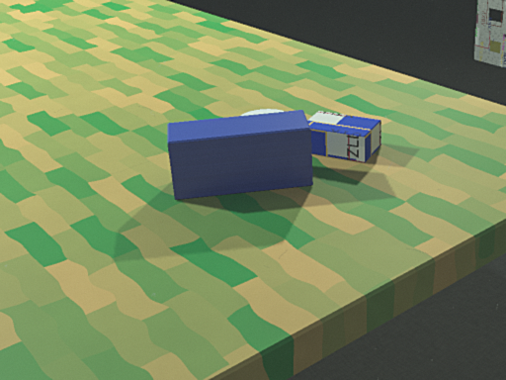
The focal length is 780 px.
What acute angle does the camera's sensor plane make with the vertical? 28°
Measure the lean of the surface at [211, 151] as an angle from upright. 0°
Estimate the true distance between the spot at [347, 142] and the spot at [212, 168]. 11.7 cm
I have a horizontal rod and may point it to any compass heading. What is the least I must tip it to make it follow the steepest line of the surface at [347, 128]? 1°
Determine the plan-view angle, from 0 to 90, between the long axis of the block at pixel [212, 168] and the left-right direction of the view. 5°
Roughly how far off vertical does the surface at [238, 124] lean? 90°
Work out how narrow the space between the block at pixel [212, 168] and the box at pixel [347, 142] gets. 2.0 cm
